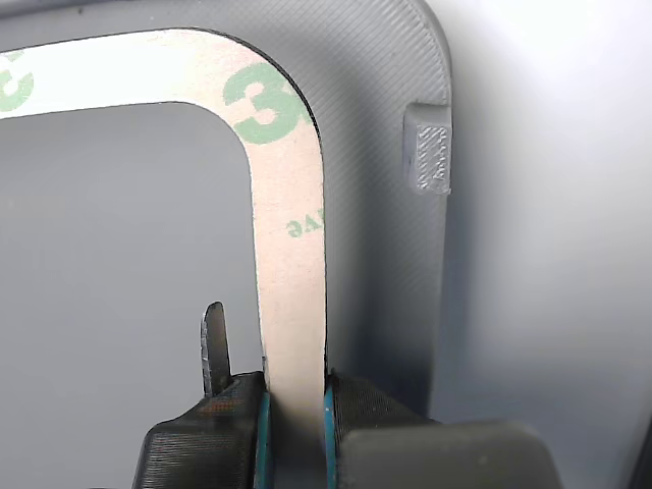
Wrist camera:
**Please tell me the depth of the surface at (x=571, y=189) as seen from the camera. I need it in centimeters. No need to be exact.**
I'd say 18 cm.

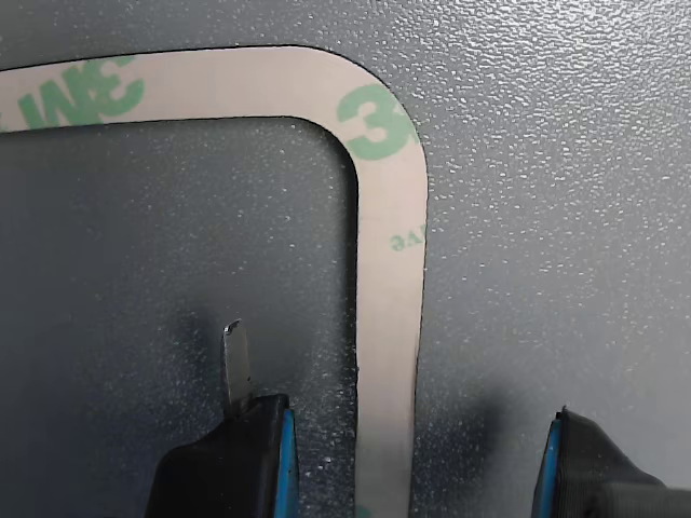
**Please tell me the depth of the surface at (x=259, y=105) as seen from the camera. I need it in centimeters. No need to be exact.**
I'd say 11 cm.

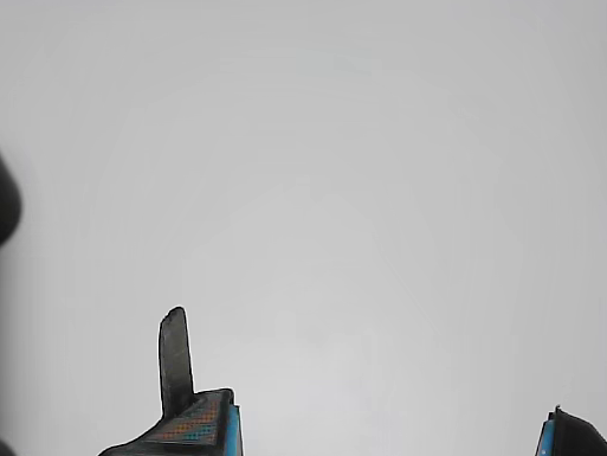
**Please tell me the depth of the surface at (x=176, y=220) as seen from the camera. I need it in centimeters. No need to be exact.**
I'd say 32 cm.

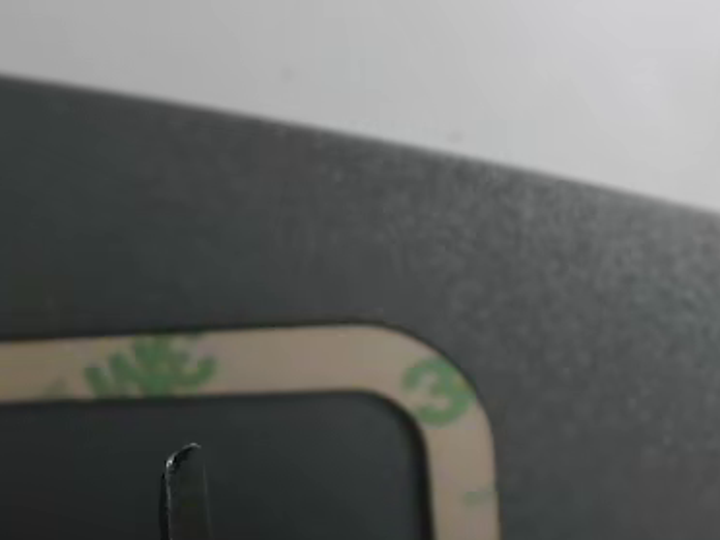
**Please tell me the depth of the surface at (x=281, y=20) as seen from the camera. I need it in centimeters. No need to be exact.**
I'd say 22 cm.

